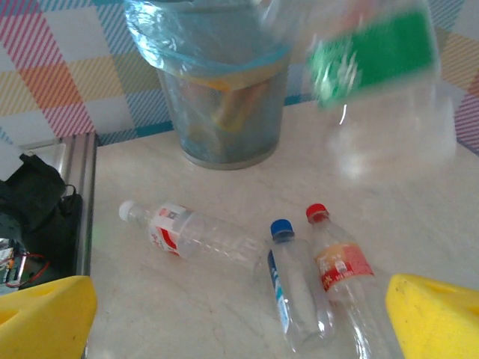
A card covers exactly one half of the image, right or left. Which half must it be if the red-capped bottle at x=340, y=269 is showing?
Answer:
Left.
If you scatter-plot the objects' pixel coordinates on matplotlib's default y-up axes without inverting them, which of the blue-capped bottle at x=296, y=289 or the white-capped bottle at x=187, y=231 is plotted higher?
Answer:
The blue-capped bottle.
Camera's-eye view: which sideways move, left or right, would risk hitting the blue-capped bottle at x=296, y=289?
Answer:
Right.
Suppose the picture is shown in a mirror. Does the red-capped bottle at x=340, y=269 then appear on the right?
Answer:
No.
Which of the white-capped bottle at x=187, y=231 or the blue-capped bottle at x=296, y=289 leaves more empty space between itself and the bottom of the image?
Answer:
The white-capped bottle.
